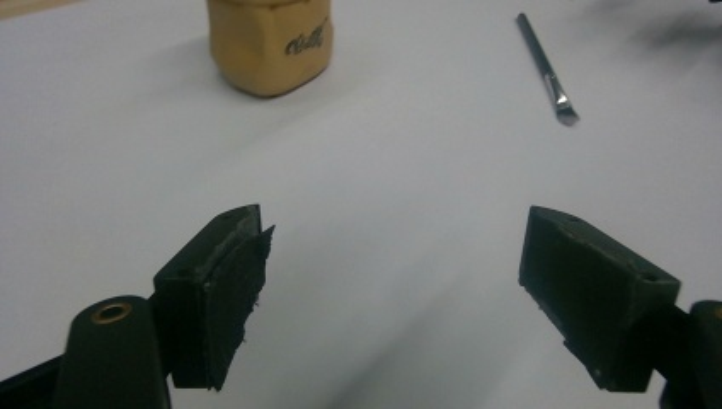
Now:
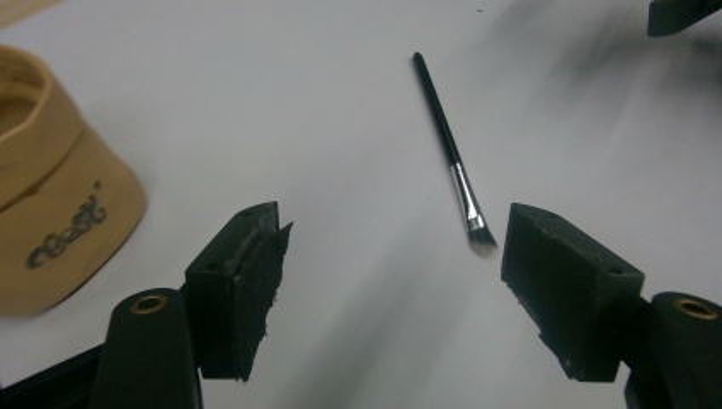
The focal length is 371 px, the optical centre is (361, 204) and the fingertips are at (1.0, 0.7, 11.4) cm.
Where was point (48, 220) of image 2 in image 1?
[304, 24]
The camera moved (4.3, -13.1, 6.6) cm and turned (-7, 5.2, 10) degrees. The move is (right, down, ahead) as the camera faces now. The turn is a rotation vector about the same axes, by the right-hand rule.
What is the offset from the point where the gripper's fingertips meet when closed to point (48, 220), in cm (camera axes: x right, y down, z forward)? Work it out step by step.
Match in image 1: (304, 24)
Lens distortion: small
Corrected for the turn = (304, 24) rotated by (7, -5.2, -10) degrees = (226, -23)
Parallax in y = -23 − 220 = -243 px
Pixels from centre = -23 − 204 = -227 px
Depth = (focal length × move down − pixels from centre × move ahead) / parallax = (371 × (-13.1) − (-227) × 6.6) / (-243) = (-4860.1 − (-1498.2)) / (-243) = -3361.9 / (-243) = 13.8 cm
Right of the camera ≈ -11.8 cm
Down from the camera ≈ 0.6 cm
Offset = (right, down, depth) − fingertips = (-11.8, 0.6, 13.8) − (1.0, 0.7, 11.4) = (-12.8, -0.1, 2.4) cm
Is that point where the fingertips would close? no
